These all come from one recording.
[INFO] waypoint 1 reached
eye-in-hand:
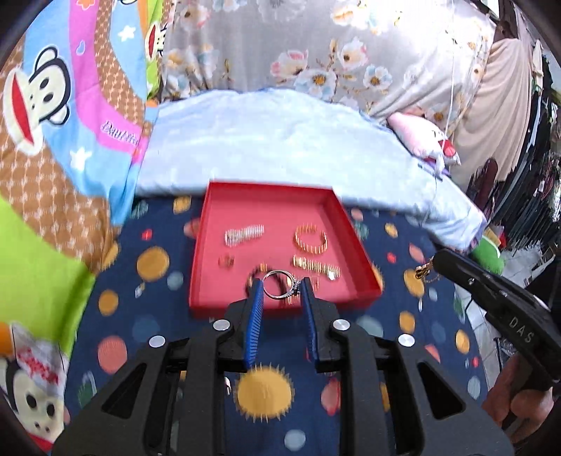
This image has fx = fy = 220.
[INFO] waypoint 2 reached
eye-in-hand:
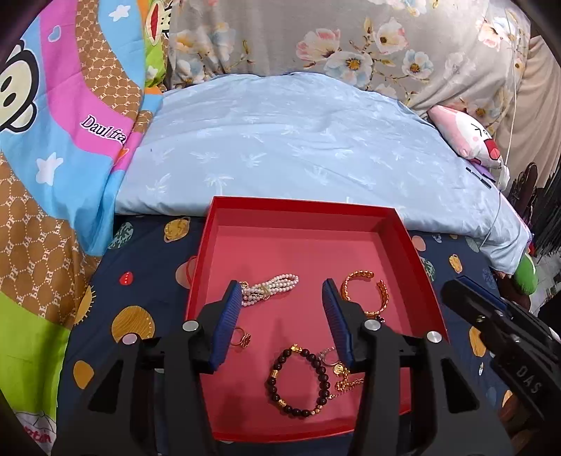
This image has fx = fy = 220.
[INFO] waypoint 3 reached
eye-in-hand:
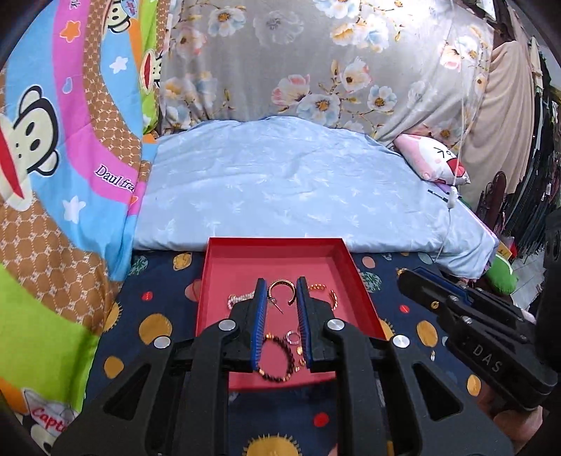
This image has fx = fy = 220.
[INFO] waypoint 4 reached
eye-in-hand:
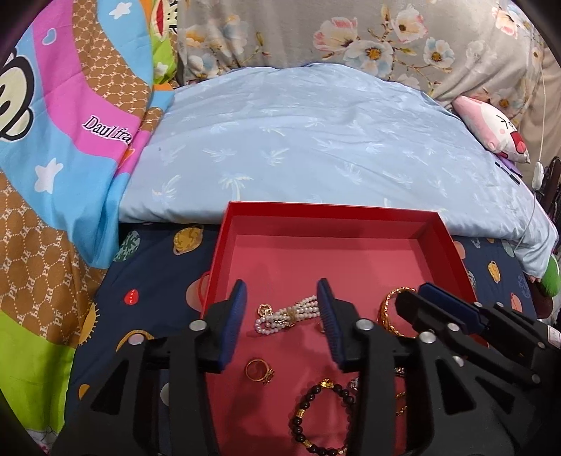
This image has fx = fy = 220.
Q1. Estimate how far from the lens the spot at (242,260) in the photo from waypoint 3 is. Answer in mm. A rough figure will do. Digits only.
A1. 382

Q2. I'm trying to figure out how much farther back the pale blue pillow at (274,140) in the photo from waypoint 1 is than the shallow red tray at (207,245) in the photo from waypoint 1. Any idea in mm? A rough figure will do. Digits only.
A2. 262

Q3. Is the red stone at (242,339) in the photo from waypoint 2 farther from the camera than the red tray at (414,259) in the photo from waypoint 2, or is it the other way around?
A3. red tray

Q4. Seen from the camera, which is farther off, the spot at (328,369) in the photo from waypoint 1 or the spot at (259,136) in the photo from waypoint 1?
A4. spot at (259,136) in the photo from waypoint 1

